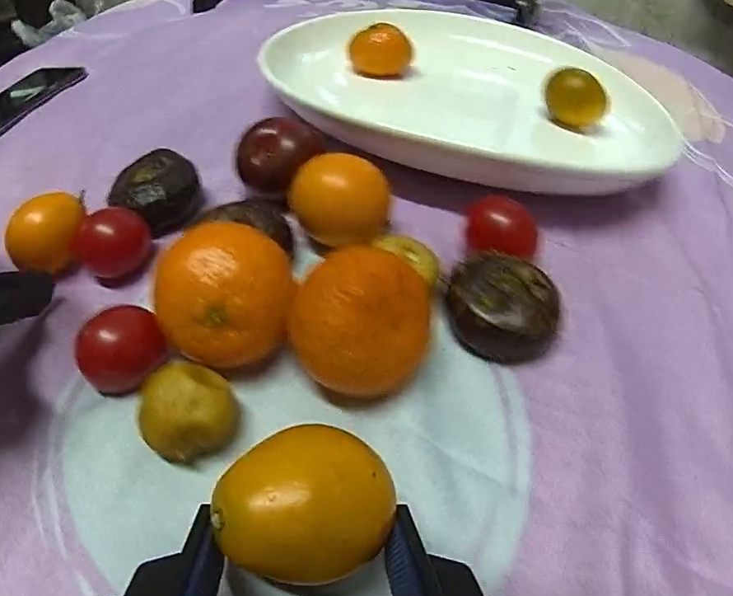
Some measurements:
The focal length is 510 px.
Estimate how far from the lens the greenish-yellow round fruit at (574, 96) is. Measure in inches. 10.8 inches
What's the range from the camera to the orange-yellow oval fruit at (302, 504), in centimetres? 9.3 centimetres
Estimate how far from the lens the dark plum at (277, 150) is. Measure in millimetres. 202 millimetres
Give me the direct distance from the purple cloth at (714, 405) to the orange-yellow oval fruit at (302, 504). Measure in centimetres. 16.6 centimetres
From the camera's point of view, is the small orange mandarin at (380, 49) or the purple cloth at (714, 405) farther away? The small orange mandarin
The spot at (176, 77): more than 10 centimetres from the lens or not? Yes
